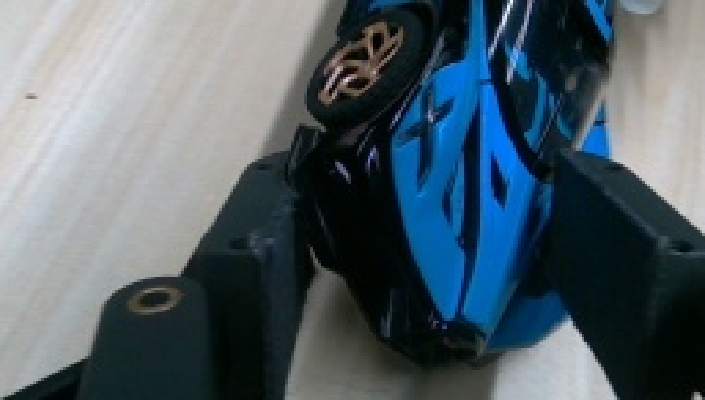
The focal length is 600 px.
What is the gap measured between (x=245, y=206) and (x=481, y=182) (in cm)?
3.4

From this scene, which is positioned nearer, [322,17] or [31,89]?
[31,89]

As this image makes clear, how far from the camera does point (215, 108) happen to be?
14.4cm

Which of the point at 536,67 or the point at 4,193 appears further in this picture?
the point at 4,193

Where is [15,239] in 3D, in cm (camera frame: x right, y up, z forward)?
(-6.8, -0.8, 12.4)

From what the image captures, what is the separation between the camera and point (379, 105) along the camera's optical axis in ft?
0.276

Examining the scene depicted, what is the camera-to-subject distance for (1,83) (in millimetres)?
140

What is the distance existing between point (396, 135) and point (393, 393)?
5.9 centimetres

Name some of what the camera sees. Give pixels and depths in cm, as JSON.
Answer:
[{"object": "bronze-coloured hub", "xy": [363, 64], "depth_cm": 8.8}]

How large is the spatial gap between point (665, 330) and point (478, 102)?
1.51 inches

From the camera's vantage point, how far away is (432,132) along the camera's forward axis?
0.084m

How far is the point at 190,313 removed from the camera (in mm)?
64

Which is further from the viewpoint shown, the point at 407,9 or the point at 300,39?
the point at 300,39

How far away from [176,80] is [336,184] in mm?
76

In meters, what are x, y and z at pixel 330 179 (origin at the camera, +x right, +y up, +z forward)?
(-0.003, 0.003, 0.088)

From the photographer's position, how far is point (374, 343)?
0.402 feet

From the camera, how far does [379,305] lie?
9.1 cm

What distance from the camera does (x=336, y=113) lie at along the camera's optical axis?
86 mm
